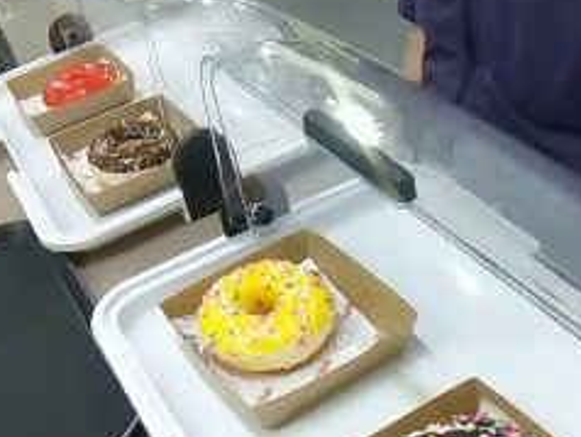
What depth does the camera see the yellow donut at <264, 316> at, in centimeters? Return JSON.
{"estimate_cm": 58.6}
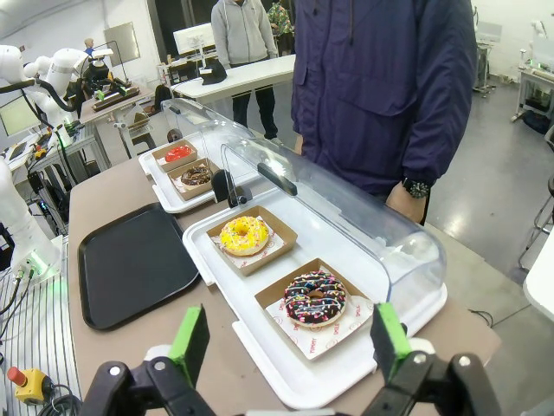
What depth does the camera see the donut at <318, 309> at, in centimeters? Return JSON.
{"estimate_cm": 42.5}
